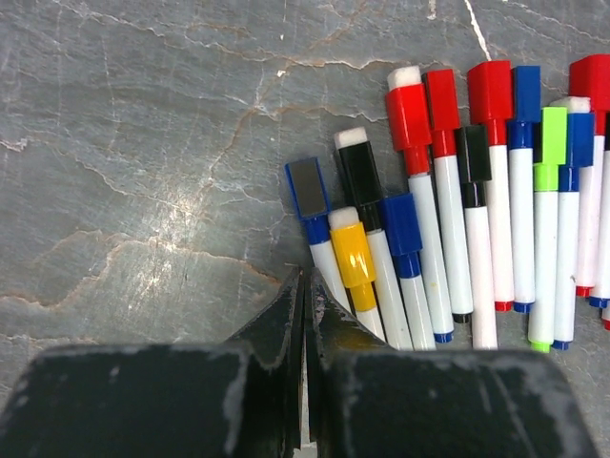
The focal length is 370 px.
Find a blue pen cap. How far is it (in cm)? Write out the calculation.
Location: (310, 197)
Endpoints: (300, 161), (322, 242)
Span in pixels = √((322 − 300)² + (242 − 161)²) = 84 px
Real span ≈ 3.2 cm
Depth = focal length × real span / span in pixels = 370 × 3.2 / 84 = 14.1 cm
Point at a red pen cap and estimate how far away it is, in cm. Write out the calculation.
Location: (490, 78)
Endpoints: (488, 61), (493, 145)
Span in pixels = √((493 − 488)² + (145 − 61)²) = 84 px
Real span ≈ 3.3 cm
Depth = focal length × real span / span in pixels = 370 × 3.3 / 84 = 14.5 cm
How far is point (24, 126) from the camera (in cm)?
13.6
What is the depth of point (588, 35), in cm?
16.7
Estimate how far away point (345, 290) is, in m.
0.15
